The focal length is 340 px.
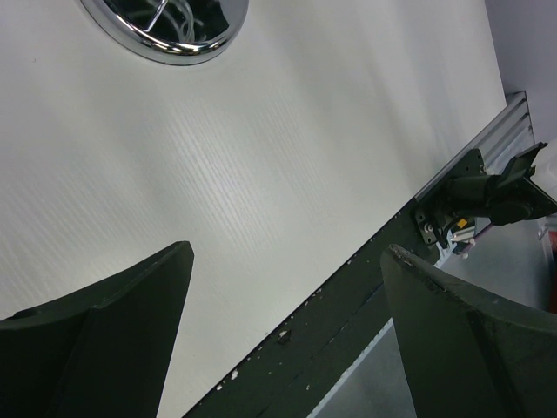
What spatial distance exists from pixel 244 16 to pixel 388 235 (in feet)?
1.03

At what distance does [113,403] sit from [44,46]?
263 millimetres

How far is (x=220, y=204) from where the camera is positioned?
32.5 centimetres

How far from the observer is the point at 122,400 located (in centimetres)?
9.0

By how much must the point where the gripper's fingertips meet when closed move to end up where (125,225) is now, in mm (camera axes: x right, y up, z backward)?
(-131, 6, -130)

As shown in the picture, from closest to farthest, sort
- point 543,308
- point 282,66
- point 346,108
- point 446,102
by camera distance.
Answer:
point 282,66
point 346,108
point 446,102
point 543,308

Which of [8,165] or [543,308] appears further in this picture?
[543,308]

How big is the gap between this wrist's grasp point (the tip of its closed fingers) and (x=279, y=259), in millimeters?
219

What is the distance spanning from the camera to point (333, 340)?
0.41 meters

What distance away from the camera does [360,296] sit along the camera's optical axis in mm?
433

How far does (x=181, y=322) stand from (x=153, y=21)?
0.842 feet

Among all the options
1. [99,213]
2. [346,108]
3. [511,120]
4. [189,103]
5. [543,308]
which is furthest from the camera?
[543,308]

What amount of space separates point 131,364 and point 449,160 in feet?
1.79

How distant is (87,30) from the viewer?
0.26 meters

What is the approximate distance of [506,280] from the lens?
65.5 cm

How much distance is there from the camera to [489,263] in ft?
2.02

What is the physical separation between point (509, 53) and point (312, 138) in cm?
51.9

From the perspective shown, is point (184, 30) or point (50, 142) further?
point (184, 30)

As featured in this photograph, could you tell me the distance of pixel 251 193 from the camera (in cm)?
34.2

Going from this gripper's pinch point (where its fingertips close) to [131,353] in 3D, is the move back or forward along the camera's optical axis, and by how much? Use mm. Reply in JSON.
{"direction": "back", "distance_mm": 55}

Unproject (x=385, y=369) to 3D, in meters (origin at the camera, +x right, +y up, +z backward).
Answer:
(0.143, -0.222, -0.469)

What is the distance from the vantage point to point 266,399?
361 mm

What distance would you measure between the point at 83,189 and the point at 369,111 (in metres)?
0.33

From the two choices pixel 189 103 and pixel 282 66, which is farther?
pixel 282 66

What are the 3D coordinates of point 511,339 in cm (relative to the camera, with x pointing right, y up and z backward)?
(4.3, -2.4, -6.3)

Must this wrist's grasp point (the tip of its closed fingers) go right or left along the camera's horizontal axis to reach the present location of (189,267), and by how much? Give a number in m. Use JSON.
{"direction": "left", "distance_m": 0.042}

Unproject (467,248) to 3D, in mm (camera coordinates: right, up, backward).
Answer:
(309, -65, -564)
